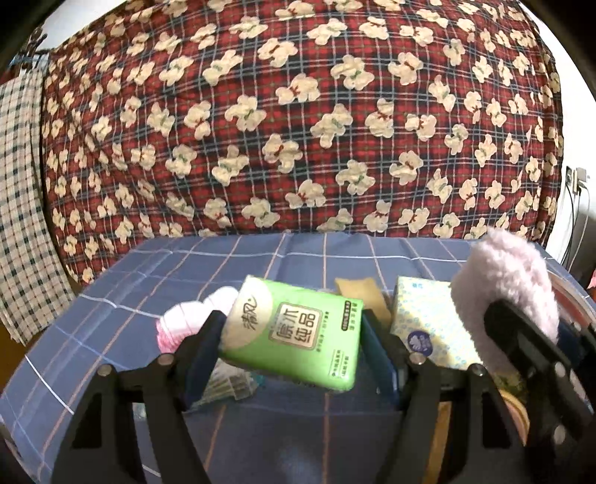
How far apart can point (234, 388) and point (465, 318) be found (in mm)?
179

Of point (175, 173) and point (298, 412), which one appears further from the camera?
point (175, 173)

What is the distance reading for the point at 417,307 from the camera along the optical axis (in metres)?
0.19

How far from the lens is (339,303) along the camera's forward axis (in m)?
0.12

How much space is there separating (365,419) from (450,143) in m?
0.50

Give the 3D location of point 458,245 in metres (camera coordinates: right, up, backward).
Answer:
(0.381, 0.020, -0.418)

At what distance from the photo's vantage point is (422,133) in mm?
348

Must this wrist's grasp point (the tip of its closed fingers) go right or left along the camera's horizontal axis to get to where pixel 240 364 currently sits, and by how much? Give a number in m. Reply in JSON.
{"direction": "left", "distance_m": 0.024}

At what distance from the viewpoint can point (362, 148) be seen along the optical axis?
37.6 centimetres

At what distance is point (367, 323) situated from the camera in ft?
0.34

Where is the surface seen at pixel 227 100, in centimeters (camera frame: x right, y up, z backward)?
(-11.8, 28.5, -33.8)

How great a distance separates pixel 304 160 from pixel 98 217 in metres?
0.62

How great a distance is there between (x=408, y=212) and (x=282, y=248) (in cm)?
28.4

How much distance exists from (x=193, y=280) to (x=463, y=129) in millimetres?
610

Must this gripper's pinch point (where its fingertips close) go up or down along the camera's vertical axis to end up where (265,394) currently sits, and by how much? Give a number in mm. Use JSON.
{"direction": "down", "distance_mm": 90}

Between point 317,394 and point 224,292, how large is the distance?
0.14m

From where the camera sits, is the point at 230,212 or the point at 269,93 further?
the point at 230,212

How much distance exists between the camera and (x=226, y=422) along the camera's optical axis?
0.15 m

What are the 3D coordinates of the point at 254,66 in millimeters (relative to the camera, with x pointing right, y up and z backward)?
(-67, 340, -304)

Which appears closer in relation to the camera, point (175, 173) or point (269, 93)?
point (269, 93)

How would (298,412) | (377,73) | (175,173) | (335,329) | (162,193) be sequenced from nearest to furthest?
(335,329) → (298,412) → (377,73) → (175,173) → (162,193)

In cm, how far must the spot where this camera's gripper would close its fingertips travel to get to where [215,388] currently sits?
10.8

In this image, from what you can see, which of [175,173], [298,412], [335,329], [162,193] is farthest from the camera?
[162,193]

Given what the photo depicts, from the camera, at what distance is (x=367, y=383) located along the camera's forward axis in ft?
0.59

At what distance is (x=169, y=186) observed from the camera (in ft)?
1.42

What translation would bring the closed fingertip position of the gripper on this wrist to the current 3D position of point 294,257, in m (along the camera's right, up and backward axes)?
(0.006, 0.029, -0.264)

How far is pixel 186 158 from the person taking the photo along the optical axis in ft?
1.31
